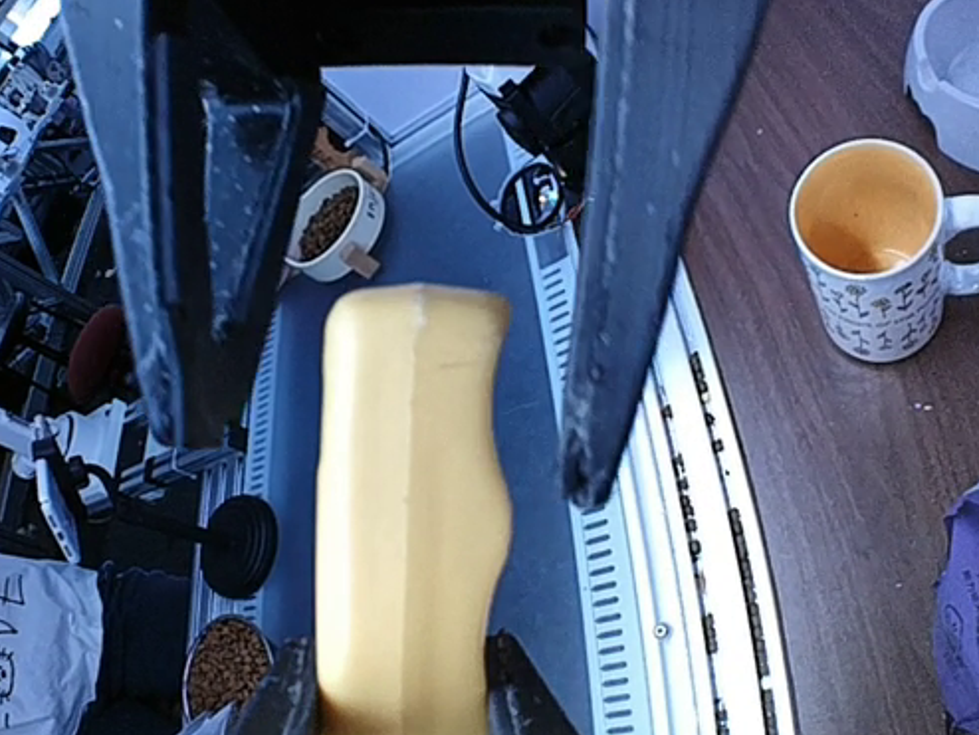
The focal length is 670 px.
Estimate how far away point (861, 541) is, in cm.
31.2
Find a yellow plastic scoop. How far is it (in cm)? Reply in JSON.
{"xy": [411, 486], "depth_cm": 7.0}
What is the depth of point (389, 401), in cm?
7.1
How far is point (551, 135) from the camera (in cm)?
49.9
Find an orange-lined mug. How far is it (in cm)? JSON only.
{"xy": [872, 218], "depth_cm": 33.6}
